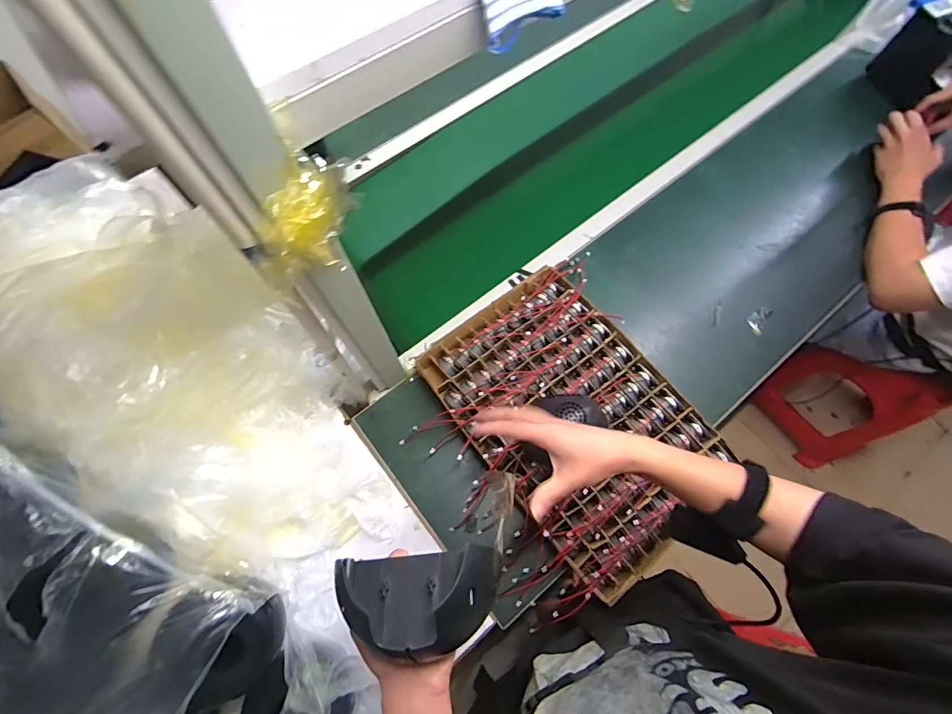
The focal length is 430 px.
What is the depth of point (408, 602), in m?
0.30
